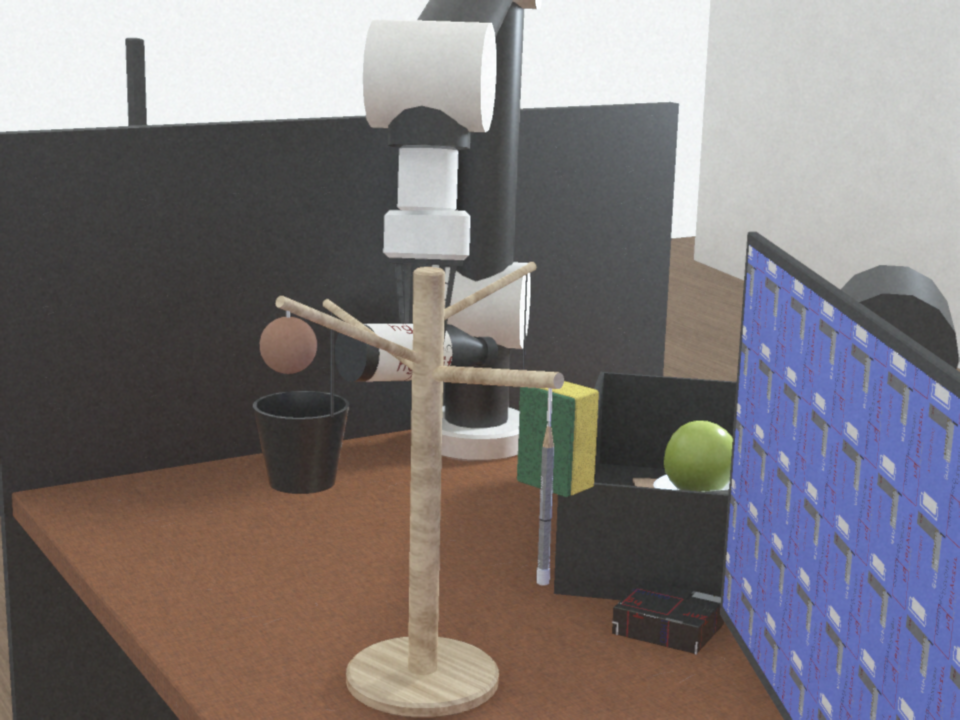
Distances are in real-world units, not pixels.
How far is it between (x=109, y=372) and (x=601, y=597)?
2.142ft

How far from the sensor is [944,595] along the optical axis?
2.731 ft

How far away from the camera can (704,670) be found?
4.668 feet

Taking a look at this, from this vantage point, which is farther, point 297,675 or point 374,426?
point 374,426

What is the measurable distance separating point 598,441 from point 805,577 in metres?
0.855

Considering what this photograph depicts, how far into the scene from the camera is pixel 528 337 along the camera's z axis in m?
2.130

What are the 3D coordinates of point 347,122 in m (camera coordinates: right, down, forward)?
(-0.161, -0.289, 1.912)

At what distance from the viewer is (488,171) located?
74.72 inches

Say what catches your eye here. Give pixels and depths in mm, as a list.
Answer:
- cup (301, 441): 1400 mm
- box (668, 616): 1465 mm

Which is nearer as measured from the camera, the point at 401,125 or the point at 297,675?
the point at 297,675

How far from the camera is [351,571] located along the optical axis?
5.306ft

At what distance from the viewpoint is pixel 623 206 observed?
7.078 feet

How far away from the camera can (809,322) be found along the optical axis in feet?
3.443

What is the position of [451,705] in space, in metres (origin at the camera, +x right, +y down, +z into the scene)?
(-0.024, 0.291, 1.325)

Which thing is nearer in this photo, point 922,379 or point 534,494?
point 922,379

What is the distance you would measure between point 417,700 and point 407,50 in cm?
60.9

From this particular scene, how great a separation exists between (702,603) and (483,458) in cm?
51.1

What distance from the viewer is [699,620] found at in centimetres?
145.8
